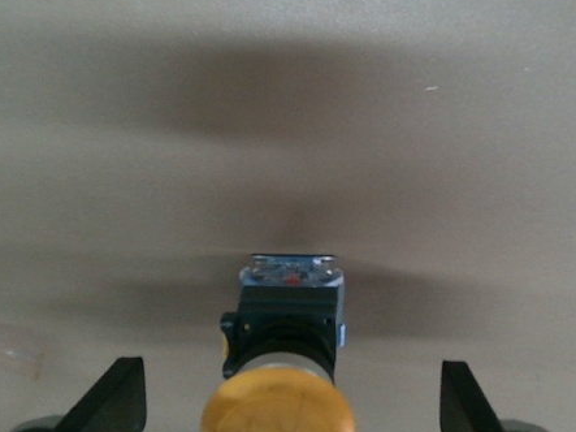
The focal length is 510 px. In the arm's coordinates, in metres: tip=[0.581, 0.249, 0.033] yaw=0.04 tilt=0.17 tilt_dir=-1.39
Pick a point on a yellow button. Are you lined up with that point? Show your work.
Yellow button: pixel (277, 423)
Going straight down, the gripper lands at: (297, 373)
Error right in the picture ≈ -0.002 m
Error up in the picture ≈ 0.016 m (measured parallel to the ground, though from here the point appears below the landing spot)
Picture right, in the arm's axes = (cos(yaw), sin(yaw)) = (cos(0.04), sin(0.04)) = (0.999, 0.040)
Picture up, in the arm's axes = (-sin(yaw), cos(yaw)) = (-0.040, 0.999)
Move = error right × picture right + error up × picture up = -0.002 × (0.999, 0.040) + 0.016 × (-0.040, 0.999) = (-0.003, 0.016) m
New position = tip + move = (0.581, 0.249) + (-0.003, 0.016) = (0.578, 0.265) m
Distance to move = √((-0.003)² + 0.016²) = 0.016 m
Lined up (within 0.02 m)? 0.016 < 0.02, so yes
